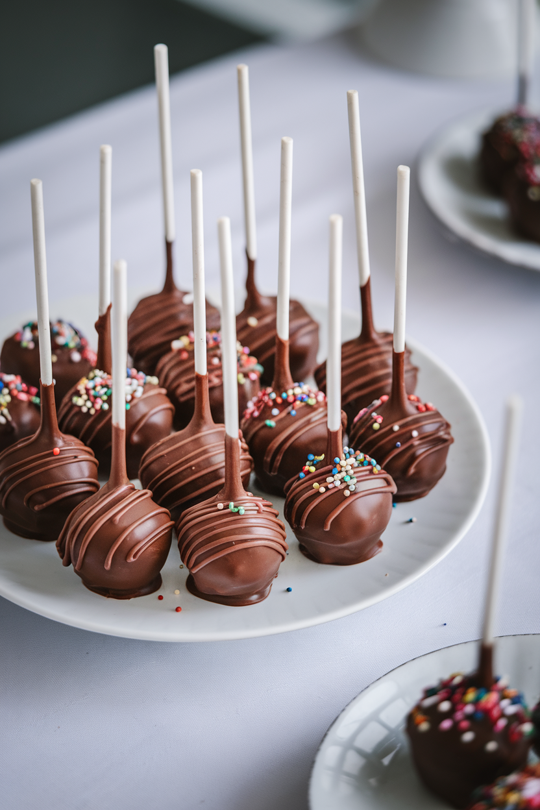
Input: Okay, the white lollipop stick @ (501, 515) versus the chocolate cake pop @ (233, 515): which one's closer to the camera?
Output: The white lollipop stick.
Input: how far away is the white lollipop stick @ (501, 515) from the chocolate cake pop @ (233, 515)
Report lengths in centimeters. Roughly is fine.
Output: 12cm.
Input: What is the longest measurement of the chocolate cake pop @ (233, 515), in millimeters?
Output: 144mm.
